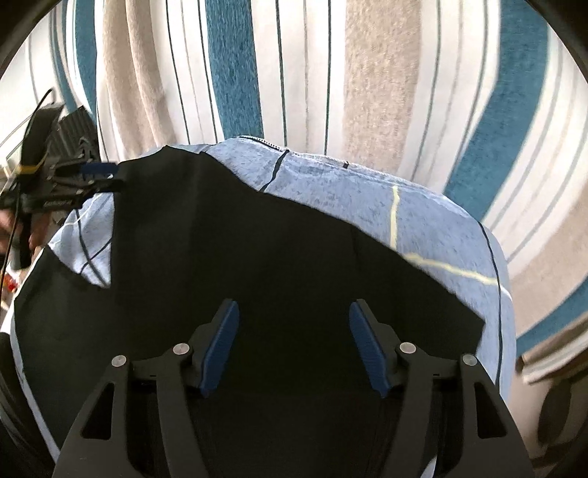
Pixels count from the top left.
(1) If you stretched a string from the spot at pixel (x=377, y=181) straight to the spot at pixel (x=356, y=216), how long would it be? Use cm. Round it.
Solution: Approximately 8 cm
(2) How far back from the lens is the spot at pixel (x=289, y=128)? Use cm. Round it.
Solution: Approximately 38 cm
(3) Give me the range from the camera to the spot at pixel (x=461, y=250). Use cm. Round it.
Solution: Approximately 23 cm
